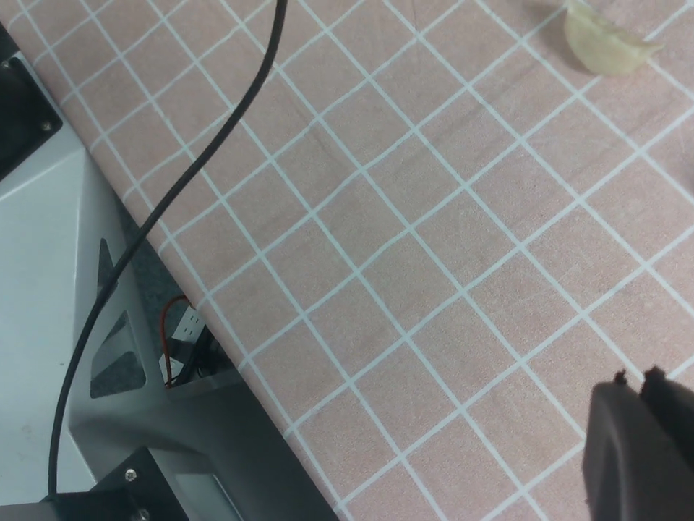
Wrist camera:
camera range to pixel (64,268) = 0.50 m.
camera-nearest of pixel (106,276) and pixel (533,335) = Pixel (533,335).
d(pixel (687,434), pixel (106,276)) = 0.50 m.
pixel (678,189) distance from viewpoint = 0.34 m.
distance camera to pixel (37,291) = 0.51 m.
